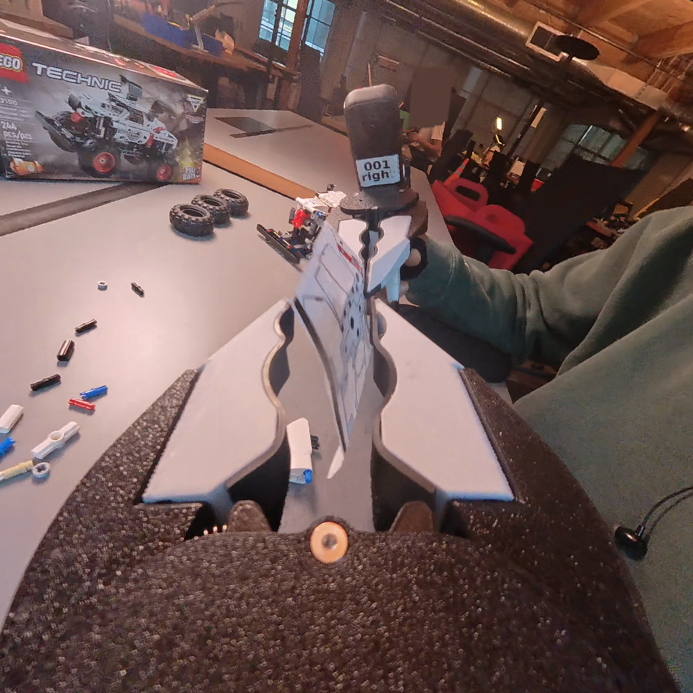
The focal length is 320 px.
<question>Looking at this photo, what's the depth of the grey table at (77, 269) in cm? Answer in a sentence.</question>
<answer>The picture puts the grey table at (77, 269) at a depth of 30.9 centimetres.</answer>
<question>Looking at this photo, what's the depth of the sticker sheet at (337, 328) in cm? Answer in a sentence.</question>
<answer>The picture puts the sticker sheet at (337, 328) at a depth of 16.2 centimetres.</answer>
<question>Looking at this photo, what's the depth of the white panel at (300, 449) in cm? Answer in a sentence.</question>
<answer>The picture puts the white panel at (300, 449) at a depth of 24.8 centimetres.</answer>
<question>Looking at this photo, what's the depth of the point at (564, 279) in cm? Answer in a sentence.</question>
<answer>The picture puts the point at (564, 279) at a depth of 42.8 centimetres.</answer>
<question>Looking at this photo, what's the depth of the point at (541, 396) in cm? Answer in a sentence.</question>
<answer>The picture puts the point at (541, 396) at a depth of 35.1 centimetres.</answer>
